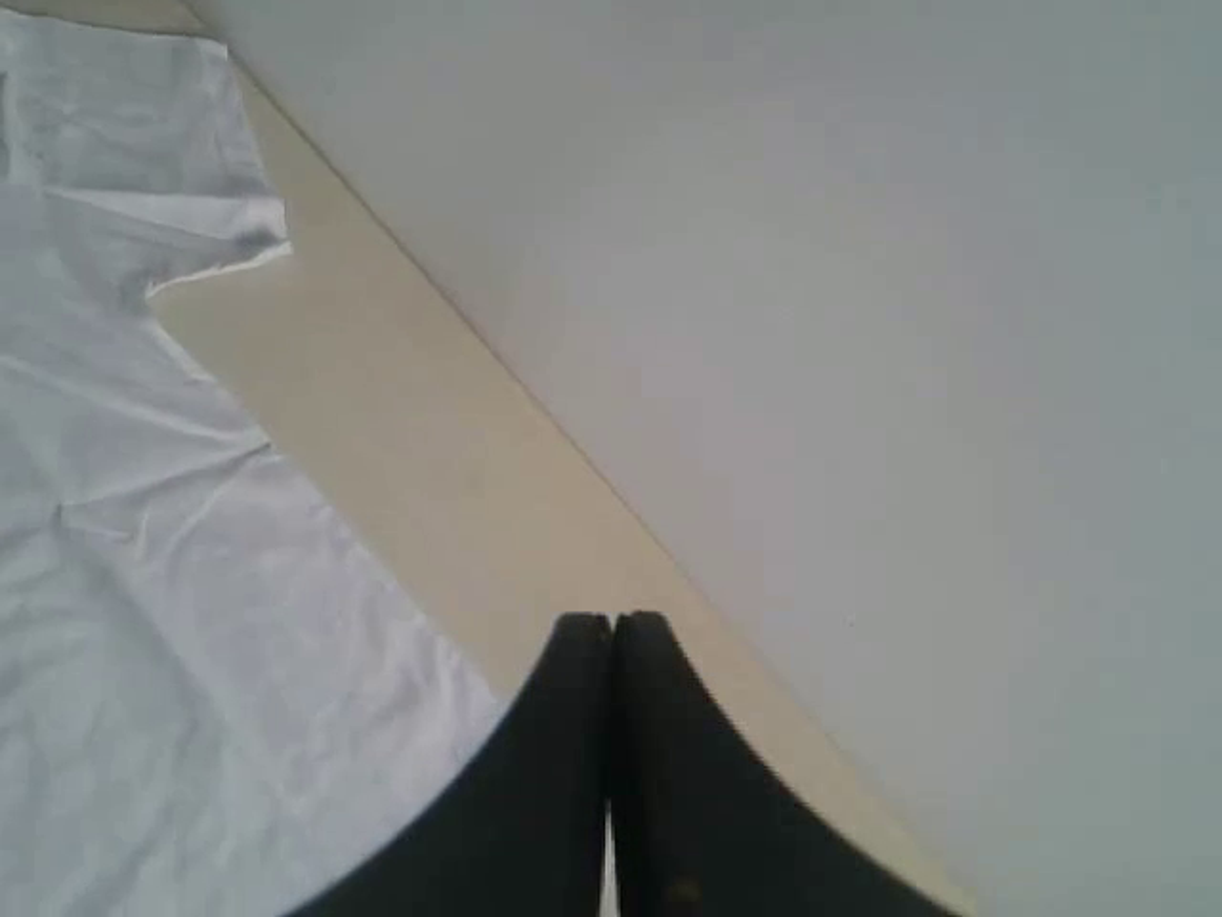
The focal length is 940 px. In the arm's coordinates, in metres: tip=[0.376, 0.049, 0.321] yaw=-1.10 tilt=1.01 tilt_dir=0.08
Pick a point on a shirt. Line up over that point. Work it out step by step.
Shirt: pixel (134, 574)
Where the gripper would land: (116, 883)
Offset right in the picture ≈ -0.024 m
Offset up in the picture ≈ 0.128 m
Picture right, in the arm's axes = (cos(yaw), sin(yaw)) = (cos(-1.10), sin(-1.10)) = (0.454, -0.891)
Picture up, in the arm's axes = (-sin(yaw), cos(yaw)) = (0.891, 0.454)
Move = offset right × picture right + offset up × picture up = -0.024 × (0.454, -0.891) + 0.128 × (0.891, 0.454) = (0.103, 0.079) m
Goal = tip + move = (0.376, 0.049) + (0.103, 0.079) = (0.479, 0.128) m
Length of the move = √(0.103² + 0.079²) = 0.130 m
Already lined up (within 0.02 m)? 0.130 ≥ 0.02, so no
